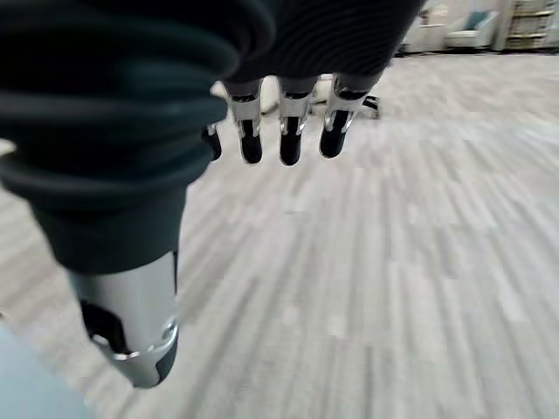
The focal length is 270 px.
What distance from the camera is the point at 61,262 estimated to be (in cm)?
5.8

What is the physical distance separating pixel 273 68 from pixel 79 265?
67 mm

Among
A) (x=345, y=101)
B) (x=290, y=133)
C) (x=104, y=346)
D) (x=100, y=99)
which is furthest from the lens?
(x=290, y=133)

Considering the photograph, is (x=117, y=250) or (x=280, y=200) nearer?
(x=117, y=250)

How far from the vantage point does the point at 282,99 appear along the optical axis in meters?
0.137

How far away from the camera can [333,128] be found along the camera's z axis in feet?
0.495

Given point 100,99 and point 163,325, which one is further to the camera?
point 163,325

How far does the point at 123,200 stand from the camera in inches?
2.04

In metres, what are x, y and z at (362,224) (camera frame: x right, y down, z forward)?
(0.330, 0.007, 0.943)

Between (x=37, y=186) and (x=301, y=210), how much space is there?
0.988 m

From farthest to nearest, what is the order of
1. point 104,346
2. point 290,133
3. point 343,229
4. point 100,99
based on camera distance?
1. point 343,229
2. point 290,133
3. point 104,346
4. point 100,99

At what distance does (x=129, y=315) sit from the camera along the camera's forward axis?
2.51 inches

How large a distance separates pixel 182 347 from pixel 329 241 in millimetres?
528

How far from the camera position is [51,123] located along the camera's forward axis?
44mm

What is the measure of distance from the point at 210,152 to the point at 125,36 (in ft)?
0.081

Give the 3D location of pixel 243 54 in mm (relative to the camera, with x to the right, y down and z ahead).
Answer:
(-4, -33, 54)

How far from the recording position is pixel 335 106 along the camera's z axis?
123 mm

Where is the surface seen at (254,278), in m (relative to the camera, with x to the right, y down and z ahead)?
(-0.034, 0.161, 0.800)

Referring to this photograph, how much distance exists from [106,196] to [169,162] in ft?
0.041

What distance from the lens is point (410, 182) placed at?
3.588ft

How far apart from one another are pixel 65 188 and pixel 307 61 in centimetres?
6.2

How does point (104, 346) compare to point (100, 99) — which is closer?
point (100, 99)

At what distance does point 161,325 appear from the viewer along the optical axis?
69 millimetres
